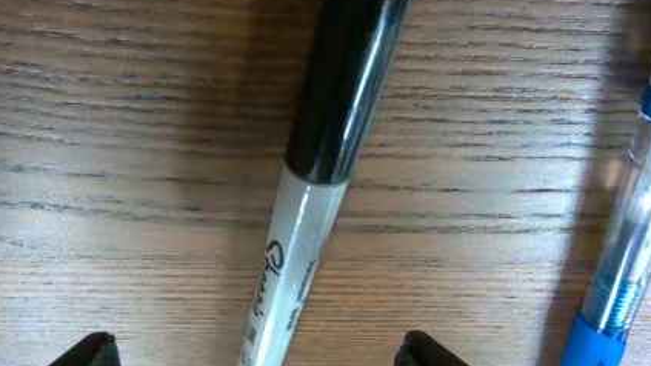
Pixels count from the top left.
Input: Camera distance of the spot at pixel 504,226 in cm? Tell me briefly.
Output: 11.5 cm or so.
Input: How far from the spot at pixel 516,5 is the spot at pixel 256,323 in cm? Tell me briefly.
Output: Around 8.1 cm.
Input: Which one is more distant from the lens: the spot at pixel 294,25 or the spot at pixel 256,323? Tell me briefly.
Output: The spot at pixel 256,323.
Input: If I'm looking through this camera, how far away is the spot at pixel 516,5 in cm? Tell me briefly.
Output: Estimated at 8.6 cm.
